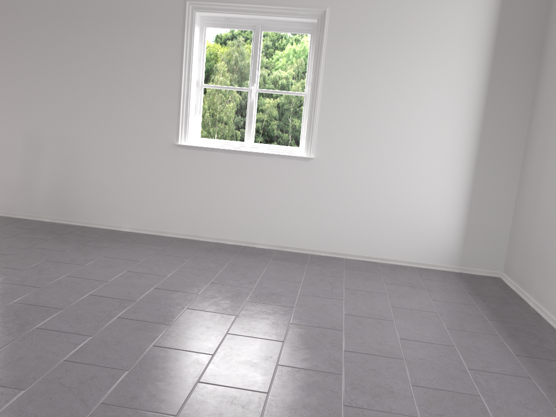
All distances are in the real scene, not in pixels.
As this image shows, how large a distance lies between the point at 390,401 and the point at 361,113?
2.62 meters

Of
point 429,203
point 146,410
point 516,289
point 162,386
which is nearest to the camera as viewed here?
point 146,410

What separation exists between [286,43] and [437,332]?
9.09ft

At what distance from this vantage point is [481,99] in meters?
3.92

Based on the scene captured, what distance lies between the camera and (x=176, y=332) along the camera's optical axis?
2.47 metres

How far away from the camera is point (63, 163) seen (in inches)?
177

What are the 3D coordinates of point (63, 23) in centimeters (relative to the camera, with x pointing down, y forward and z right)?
(-166, 430, -192)

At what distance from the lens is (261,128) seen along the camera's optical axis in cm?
441

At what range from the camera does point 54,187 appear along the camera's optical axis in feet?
14.9

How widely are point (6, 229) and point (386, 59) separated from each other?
355cm

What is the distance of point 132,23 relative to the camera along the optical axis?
4.22 m

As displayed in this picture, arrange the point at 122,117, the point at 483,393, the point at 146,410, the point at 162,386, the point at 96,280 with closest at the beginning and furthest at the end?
1. the point at 146,410
2. the point at 162,386
3. the point at 483,393
4. the point at 96,280
5. the point at 122,117

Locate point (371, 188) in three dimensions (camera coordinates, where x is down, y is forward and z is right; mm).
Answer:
(-171, 4147, 802)

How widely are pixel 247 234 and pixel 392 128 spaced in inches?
61.8

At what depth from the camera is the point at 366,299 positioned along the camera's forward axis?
3.24m

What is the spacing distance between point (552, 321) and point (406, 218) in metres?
1.40

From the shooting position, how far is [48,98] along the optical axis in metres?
4.43

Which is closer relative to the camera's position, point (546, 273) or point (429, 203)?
point (546, 273)

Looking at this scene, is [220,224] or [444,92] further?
[220,224]

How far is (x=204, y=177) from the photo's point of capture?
14.2ft

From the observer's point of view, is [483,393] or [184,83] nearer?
[483,393]

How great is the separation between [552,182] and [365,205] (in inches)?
56.3

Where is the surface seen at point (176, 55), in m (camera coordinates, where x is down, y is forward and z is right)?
(-1.34, 4.21, -0.89)
